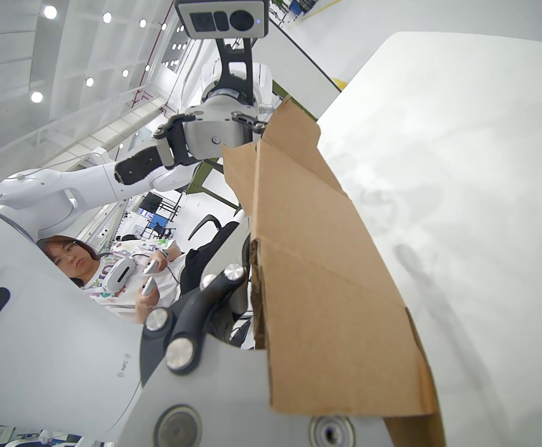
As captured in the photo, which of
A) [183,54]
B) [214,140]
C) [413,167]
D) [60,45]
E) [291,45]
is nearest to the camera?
[214,140]

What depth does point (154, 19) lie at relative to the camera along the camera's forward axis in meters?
5.318

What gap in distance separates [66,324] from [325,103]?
62.35 inches

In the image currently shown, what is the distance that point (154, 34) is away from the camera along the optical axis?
560.4 cm

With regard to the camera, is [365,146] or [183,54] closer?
[365,146]

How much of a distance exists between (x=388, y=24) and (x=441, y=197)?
6.848 ft

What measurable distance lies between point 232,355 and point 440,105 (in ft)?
1.278

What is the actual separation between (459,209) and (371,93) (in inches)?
13.03

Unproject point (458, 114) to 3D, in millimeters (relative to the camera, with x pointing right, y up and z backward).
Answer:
(251, 128, -242)

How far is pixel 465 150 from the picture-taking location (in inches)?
8.69

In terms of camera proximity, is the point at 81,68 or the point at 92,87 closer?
the point at 81,68

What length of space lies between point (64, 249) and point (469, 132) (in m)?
1.196

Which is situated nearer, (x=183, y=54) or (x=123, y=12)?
(x=123, y=12)

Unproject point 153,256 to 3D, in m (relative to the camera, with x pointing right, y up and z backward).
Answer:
(-0.530, -0.205, -0.931)

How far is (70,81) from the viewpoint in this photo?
4127 mm

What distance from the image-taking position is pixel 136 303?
772 millimetres

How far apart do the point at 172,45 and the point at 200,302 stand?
8.032m

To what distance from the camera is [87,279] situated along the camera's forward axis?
0.799 metres

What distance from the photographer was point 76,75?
4.196 meters

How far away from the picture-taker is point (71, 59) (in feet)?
12.606

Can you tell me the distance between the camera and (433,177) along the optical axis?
0.241 meters

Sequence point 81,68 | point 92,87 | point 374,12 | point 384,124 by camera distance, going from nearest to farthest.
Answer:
point 384,124 < point 374,12 < point 81,68 < point 92,87

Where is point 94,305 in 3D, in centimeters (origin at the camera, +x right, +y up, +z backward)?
(-34.0, -18.4, -37.4)
